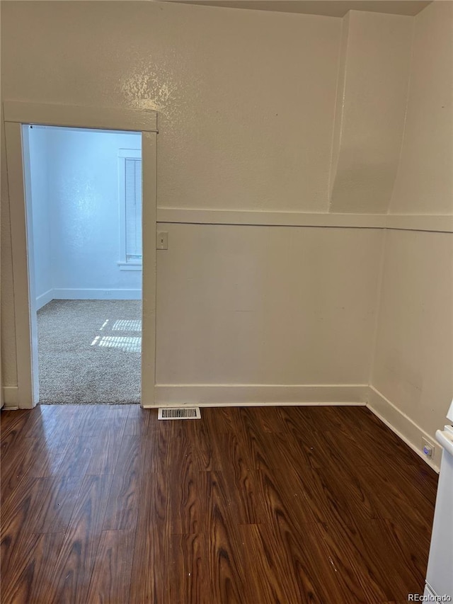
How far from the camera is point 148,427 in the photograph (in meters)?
2.48

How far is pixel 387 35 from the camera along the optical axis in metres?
2.39

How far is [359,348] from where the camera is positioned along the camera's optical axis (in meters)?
2.87

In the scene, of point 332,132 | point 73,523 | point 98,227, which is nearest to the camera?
point 73,523

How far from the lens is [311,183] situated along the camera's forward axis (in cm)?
262

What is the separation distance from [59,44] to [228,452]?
8.26 feet

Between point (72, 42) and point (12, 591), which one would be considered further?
point (72, 42)

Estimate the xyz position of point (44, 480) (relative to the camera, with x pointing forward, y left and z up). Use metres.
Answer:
(1.96, 0.89, -0.87)

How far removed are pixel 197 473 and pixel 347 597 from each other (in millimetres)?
873

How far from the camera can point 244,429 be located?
251cm

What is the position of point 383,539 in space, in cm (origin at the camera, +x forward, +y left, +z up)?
(167, -65, -99)

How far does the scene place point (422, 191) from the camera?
7.72 ft

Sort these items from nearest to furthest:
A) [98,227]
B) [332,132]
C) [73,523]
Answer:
[73,523] → [332,132] → [98,227]

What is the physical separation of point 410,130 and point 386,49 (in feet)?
1.64

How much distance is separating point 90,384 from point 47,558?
1.61m

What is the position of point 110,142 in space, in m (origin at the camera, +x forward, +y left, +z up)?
(5.75, 1.65, 2.27)

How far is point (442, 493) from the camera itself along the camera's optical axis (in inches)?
45.1

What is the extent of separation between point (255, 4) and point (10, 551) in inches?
117

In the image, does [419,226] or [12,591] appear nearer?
[12,591]

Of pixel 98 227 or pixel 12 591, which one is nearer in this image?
pixel 12 591

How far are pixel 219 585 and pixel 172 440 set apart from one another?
967mm

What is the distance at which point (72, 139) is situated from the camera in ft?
18.5

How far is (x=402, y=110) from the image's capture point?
98.5 inches
